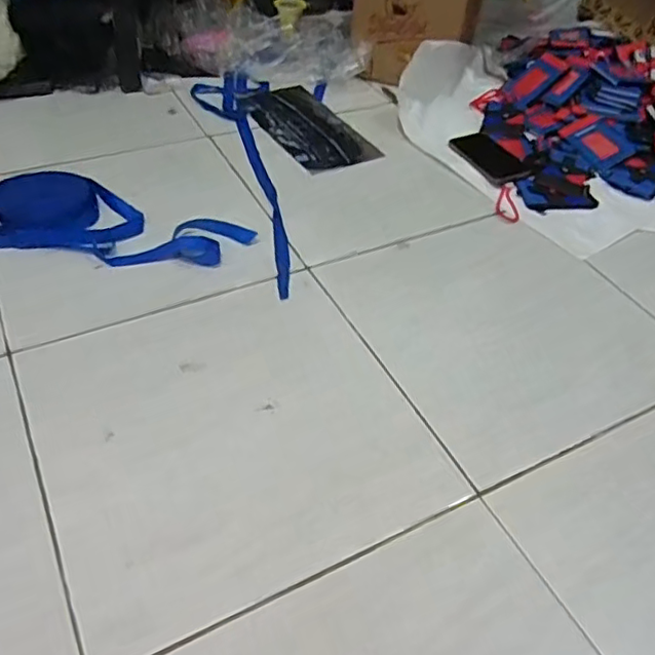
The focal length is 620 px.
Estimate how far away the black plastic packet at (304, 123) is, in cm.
117.8
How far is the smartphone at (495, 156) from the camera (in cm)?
112.6
